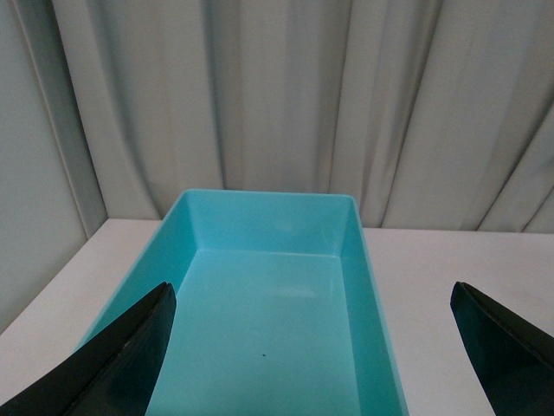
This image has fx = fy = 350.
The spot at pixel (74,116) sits 0.487 meters from the camera.
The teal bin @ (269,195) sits 0.475 meters from the camera.
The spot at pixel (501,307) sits 0.086 meters from the camera.
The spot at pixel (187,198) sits 0.486 meters from the camera.
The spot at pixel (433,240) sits 0.563 meters from the camera.
